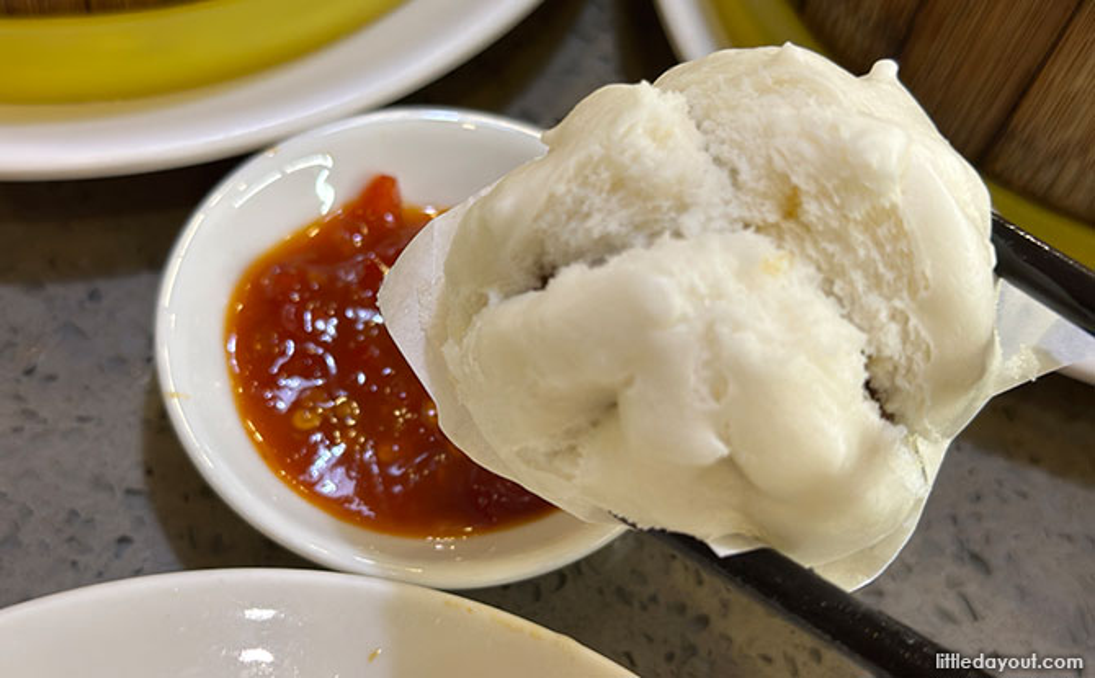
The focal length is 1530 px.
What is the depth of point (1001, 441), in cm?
28.8
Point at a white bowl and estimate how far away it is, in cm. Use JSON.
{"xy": [263, 223], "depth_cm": 27.6}
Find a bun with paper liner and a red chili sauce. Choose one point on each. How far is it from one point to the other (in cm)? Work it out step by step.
Bun with paper liner: at (729, 306), depth ≈ 19.3 cm
Red chili sauce: at (352, 383), depth ≈ 26.5 cm
Gap across the image ≈ 5.8 cm
Depth gap = 26.5 - 19.3 = 7.2 cm
Total distance = √(gap across the image² + depth gap²) = √(5.8² + 7.2²) = 9.2 cm
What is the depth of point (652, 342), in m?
0.193
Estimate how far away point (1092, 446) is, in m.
0.290
